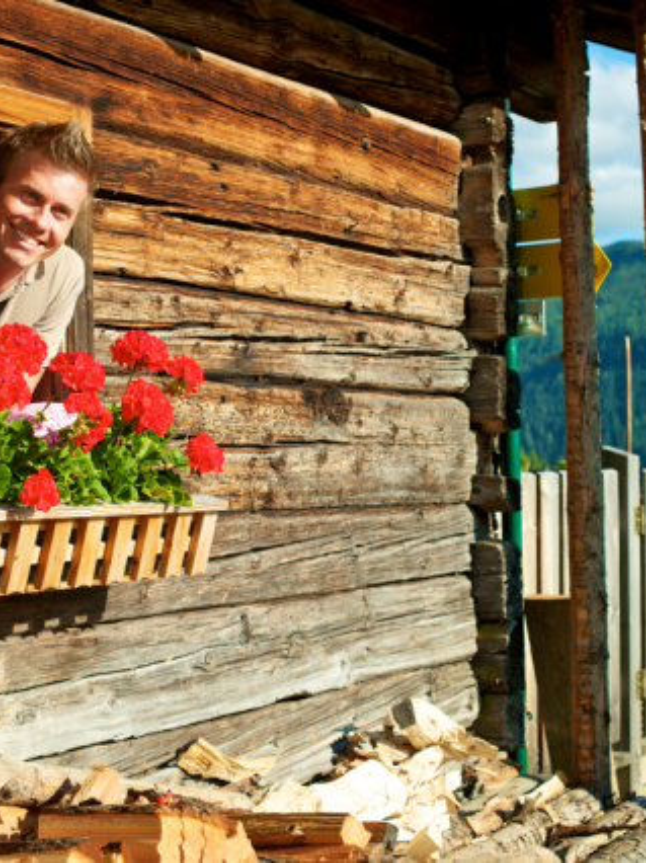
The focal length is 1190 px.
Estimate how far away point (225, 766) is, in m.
3.889
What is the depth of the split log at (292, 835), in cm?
337.3
